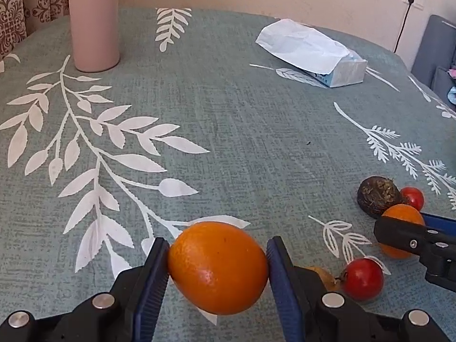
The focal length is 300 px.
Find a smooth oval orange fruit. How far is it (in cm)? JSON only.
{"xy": [217, 268], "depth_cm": 10.1}
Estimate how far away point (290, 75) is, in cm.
39.4
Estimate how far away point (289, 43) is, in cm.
37.7
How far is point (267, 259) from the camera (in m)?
0.114
